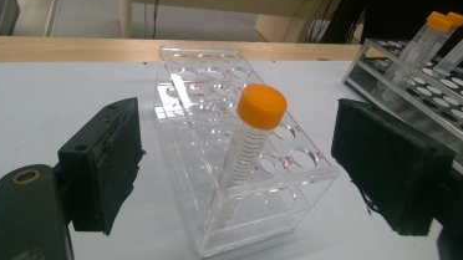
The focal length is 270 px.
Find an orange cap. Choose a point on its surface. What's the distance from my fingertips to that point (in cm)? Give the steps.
Where the fingertips would meet: pixel (232, 115), depth ≈ 11.2 cm
Orange cap: pixel (260, 107), depth ≈ 11.4 cm
Ahead = object depth − fingertip depth = 11.4 − 11.2 = 0.2 cm
Right of the fingertips ≈ 1.2 cm
Down from the fingertips ≈ -0.3 cm
Distance = √(ahead² + right² + down²) = √(0.2² + 1.2² + (-0.3)²) = 1.3 cm
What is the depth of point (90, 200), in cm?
6.8
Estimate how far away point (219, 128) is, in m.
0.176
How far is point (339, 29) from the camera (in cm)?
144.3
